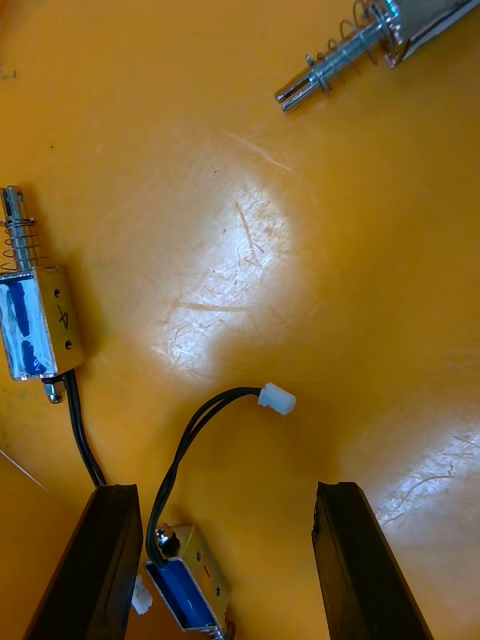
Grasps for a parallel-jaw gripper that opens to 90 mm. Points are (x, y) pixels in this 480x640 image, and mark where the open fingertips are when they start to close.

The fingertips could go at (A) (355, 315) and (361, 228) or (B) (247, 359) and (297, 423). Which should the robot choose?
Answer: B

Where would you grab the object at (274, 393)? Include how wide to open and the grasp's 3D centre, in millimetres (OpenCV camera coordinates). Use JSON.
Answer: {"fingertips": [[265, 431], [274, 341]], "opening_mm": 28, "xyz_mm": [11, 22, 108]}

